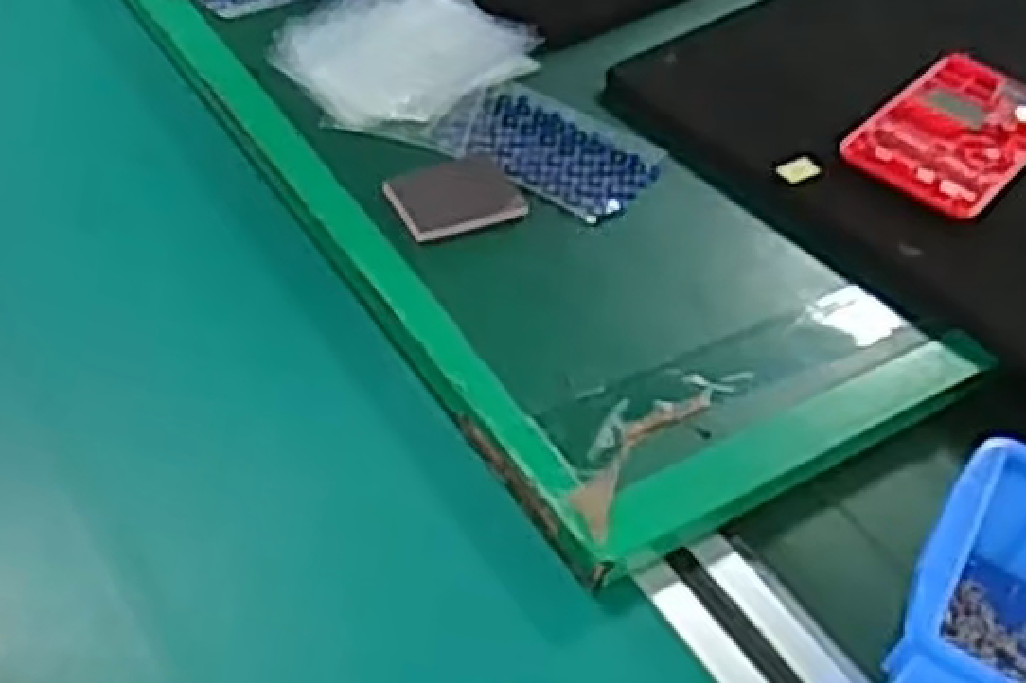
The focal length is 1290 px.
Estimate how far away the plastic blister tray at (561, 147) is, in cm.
56.3
